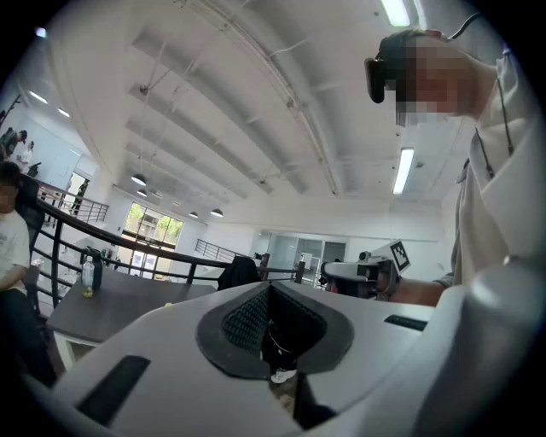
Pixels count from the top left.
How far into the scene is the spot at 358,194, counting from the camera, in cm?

293.2 cm

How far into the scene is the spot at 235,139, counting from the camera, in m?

2.548 m

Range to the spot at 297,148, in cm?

238.3 cm

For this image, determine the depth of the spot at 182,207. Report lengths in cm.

520.6 cm

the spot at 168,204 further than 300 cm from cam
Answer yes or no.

yes

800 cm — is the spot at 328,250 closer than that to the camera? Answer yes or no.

yes

